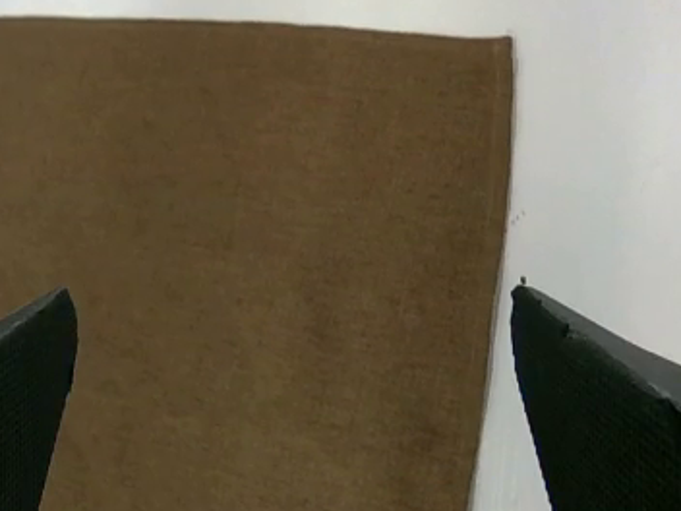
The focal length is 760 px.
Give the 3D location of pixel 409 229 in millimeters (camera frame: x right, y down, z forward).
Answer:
(35, -14, 397)

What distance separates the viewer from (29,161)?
47.1 cm

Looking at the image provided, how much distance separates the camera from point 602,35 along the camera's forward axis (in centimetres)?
40.0

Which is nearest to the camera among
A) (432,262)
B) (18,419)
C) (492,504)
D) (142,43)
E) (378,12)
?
(18,419)

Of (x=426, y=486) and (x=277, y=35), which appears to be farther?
(x=277, y=35)

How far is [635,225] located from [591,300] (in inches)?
1.70

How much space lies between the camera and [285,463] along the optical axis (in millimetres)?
383

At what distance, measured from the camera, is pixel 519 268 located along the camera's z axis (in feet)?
1.249

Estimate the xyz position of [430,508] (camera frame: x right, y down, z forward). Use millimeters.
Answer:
(41, 115, 361)

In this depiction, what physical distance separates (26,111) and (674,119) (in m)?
0.389

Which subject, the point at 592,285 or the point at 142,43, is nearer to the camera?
the point at 592,285

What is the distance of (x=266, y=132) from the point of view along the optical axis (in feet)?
1.425

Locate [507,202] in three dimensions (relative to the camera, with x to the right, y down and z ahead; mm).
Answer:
(85, -28, 390)

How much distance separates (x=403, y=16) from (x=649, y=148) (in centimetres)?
15.4

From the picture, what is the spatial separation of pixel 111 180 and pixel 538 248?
0.251 metres

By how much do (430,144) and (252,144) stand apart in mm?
103

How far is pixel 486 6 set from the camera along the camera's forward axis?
1.382ft

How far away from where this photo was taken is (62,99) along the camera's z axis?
1.567 feet

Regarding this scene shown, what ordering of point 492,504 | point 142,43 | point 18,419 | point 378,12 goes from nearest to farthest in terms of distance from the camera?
point 18,419
point 492,504
point 378,12
point 142,43

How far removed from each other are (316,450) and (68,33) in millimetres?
319

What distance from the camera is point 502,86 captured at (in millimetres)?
406

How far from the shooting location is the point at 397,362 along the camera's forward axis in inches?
15.02
